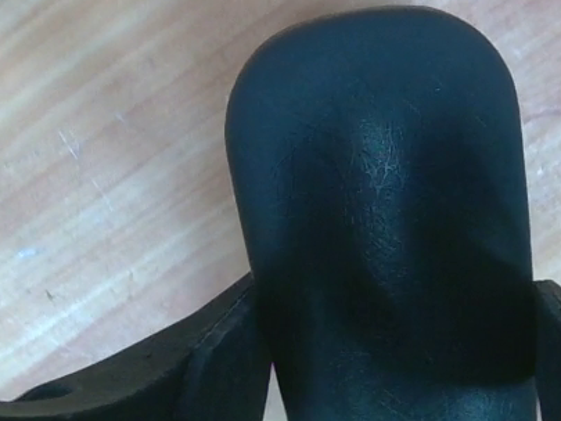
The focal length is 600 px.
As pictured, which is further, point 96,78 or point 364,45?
point 96,78

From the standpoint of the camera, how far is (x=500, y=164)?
0.387 feet

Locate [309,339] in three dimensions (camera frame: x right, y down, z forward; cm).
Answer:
(0.6, 2.7, 12.5)

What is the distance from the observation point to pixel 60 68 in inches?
5.76

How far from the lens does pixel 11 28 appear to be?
14.4cm

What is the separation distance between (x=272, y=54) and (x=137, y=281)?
7.3 centimetres

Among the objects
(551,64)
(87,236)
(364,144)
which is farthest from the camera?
(87,236)

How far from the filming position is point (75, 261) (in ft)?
0.531

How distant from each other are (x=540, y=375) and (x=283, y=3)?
0.103 metres

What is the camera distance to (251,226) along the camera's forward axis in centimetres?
12.7

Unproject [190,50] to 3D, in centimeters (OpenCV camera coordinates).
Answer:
(-2.0, -3.6, 14.3)

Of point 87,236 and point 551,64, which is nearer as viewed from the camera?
point 551,64

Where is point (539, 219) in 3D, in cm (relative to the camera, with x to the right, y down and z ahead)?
(6.9, 0.2, 15.2)

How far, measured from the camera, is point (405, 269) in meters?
0.116

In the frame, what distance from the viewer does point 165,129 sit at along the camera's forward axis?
0.491ft

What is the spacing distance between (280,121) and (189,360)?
0.047 meters

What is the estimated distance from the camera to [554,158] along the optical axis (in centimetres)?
14.6

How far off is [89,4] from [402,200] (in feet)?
0.268

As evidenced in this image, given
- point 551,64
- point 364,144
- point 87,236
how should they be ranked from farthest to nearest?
point 87,236 > point 551,64 > point 364,144

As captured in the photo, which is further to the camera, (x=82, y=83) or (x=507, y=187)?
(x=82, y=83)

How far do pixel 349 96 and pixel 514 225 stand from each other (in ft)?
0.150

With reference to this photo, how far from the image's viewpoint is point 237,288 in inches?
5.31

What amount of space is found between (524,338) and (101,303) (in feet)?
0.348
